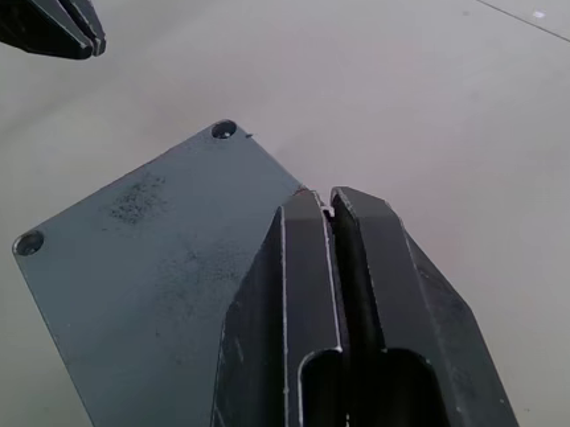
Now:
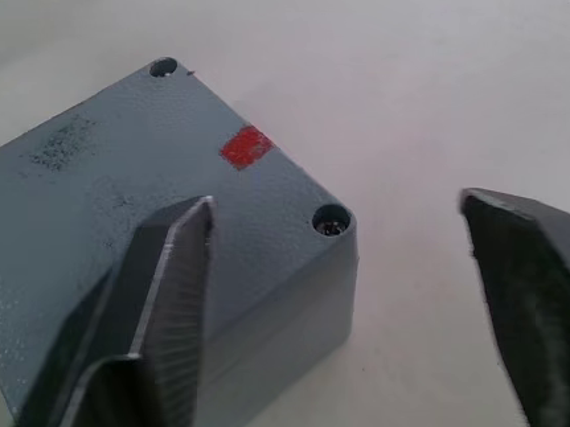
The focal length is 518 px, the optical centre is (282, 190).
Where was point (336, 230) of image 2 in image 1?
moved
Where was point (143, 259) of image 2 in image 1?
on the gripper
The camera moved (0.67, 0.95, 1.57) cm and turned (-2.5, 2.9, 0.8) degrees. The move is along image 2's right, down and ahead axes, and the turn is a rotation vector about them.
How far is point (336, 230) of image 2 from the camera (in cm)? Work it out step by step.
Match in image 1: it moved, so can't triangulate
Depth ≈ 11.1 cm
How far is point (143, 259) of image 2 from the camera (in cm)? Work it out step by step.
Match in image 1: it moves with the camera, so can't triangulate
Depth ≈ 7.2 cm
